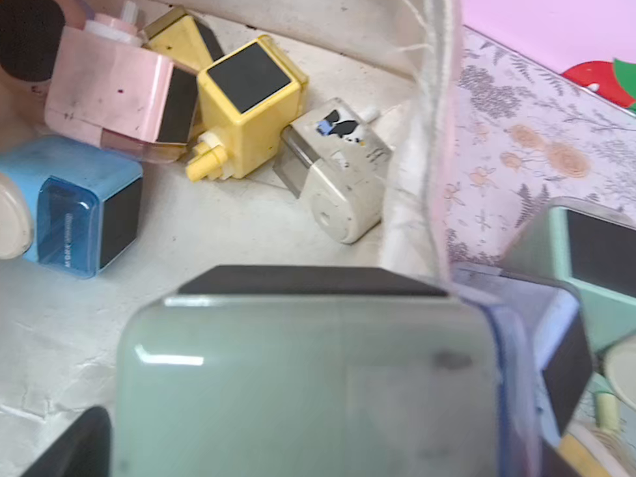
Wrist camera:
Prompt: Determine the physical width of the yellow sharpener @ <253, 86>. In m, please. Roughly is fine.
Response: Approximately 0.07m

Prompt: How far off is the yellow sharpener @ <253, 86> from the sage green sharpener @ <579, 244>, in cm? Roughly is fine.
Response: Approximately 21cm

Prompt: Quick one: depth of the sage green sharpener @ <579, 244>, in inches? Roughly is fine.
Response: Approximately 10in

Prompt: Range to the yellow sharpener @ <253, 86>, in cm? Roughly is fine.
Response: Approximately 28cm

